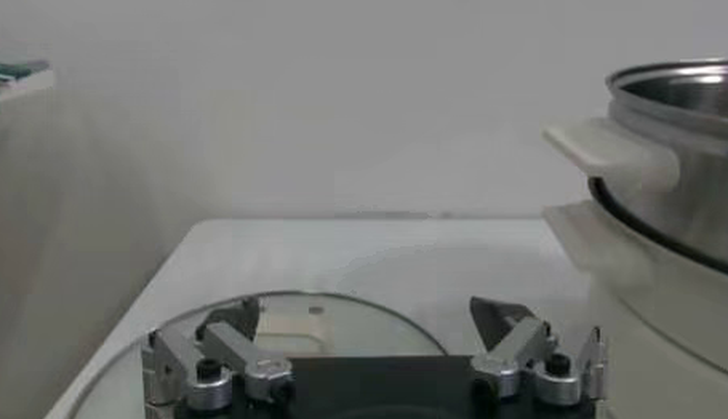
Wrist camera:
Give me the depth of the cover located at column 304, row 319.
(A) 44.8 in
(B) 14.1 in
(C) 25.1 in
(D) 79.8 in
(B) 14.1 in
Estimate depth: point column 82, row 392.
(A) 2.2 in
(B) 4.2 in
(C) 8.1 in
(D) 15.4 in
(D) 15.4 in
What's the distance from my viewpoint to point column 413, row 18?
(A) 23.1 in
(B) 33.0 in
(A) 23.1 in
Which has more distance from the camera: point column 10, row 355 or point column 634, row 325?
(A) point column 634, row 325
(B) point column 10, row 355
(B) point column 10, row 355
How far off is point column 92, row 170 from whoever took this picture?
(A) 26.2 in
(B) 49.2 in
(A) 26.2 in
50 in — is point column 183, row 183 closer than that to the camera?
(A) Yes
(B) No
(A) Yes
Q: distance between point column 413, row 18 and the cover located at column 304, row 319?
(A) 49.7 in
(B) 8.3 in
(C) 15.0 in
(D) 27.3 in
(C) 15.0 in
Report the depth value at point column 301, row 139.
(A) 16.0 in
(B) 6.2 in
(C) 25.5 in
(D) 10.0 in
(C) 25.5 in
